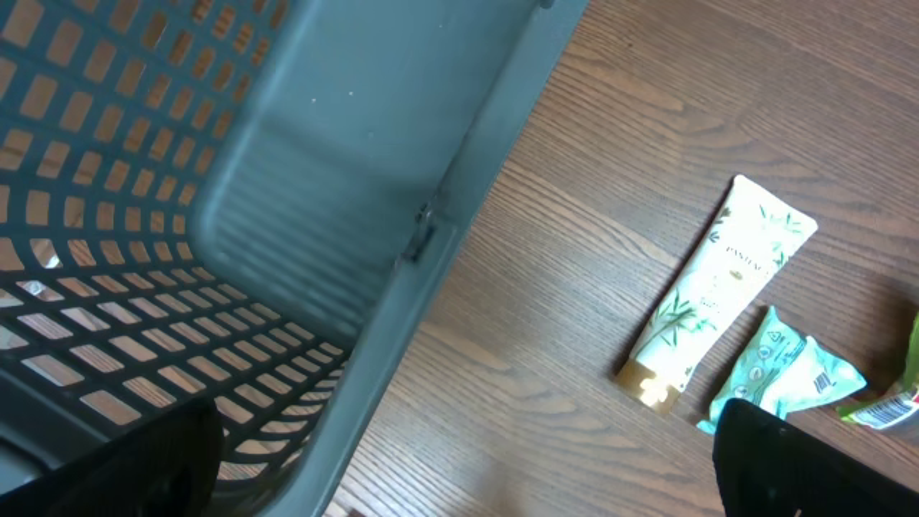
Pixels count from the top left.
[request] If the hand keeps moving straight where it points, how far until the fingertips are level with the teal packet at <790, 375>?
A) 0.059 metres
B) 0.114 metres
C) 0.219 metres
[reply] C
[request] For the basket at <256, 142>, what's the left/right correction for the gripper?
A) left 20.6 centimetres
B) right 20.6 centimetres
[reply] A
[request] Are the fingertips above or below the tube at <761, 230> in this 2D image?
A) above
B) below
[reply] B
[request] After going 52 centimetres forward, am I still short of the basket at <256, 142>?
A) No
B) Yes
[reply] A
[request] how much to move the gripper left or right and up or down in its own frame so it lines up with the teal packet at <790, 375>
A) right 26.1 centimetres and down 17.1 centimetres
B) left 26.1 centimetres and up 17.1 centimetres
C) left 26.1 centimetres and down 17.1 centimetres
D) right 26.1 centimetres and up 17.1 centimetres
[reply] A
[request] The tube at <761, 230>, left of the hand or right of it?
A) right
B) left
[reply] A
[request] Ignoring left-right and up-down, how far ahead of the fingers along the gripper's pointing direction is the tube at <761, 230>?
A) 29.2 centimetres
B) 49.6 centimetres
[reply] A
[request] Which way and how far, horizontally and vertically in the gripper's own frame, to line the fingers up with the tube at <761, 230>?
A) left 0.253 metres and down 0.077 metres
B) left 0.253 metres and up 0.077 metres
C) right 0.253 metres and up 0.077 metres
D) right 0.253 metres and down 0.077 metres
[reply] D
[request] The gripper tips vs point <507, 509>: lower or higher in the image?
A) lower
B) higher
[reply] B
